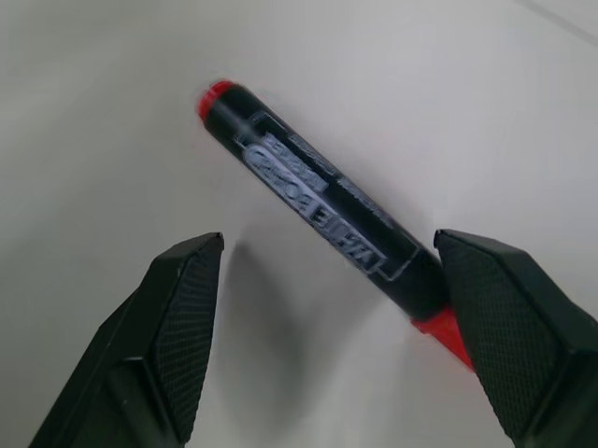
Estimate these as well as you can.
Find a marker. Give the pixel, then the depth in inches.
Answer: column 322, row 201, 4 in
